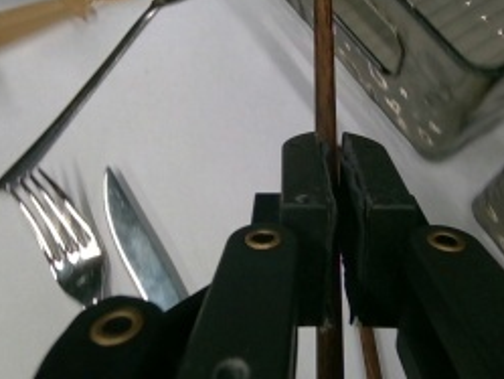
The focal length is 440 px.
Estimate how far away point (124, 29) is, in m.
0.260
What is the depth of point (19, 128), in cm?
23.5
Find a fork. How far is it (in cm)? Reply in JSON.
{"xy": [69, 242], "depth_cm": 20.2}
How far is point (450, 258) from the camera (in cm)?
6.6
